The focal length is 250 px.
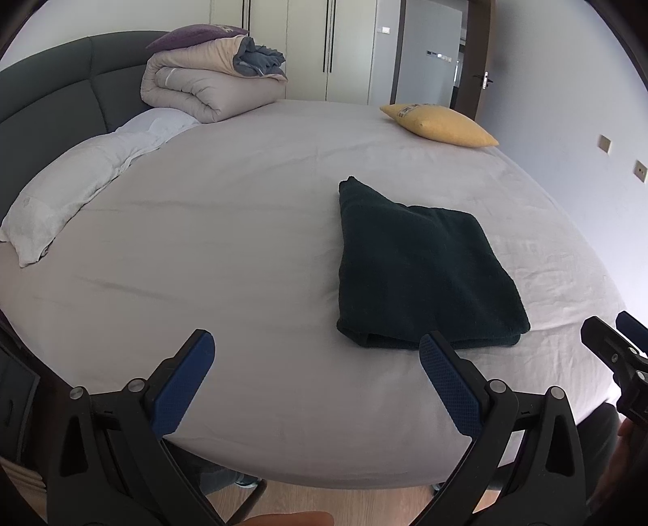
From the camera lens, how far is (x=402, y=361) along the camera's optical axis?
237 mm

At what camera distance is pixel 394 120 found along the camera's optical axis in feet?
3.470

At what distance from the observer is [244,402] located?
202mm

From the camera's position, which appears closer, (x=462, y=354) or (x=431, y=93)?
(x=462, y=354)

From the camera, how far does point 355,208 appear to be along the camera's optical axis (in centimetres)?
35.0

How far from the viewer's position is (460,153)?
76.1 centimetres

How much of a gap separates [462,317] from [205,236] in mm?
372

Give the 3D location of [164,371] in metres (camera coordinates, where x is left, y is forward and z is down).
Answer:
(0.055, 0.074, 0.039)

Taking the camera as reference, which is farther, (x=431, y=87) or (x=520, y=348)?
(x=431, y=87)

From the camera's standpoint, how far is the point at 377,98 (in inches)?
86.19

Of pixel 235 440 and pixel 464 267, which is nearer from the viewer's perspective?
pixel 235 440

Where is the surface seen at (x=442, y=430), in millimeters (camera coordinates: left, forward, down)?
(-124, 180, 162)

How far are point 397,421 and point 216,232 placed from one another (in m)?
0.358

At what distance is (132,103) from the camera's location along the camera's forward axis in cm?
86.9

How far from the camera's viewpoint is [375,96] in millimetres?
2152

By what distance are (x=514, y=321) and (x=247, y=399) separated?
12.03 inches

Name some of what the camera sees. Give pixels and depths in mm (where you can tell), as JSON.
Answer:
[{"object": "dark cloth", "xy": [421, 266], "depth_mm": 278}, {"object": "bed", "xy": [226, 243], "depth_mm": 357}, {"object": "rolled duvet", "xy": [203, 89], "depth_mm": 846}, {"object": "yellow cushion", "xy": [442, 126], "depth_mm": 755}, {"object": "headboard", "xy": [49, 85]}, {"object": "white pillow", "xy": [72, 193]}]

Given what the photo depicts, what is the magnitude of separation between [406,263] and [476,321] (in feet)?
0.355
